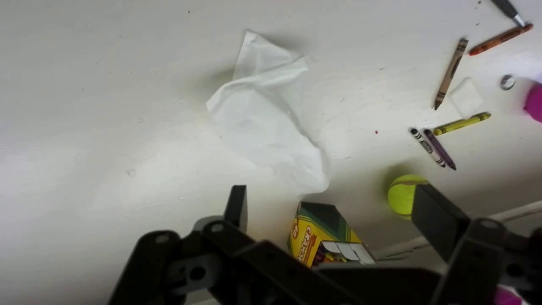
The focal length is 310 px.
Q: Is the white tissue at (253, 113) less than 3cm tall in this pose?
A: Nope
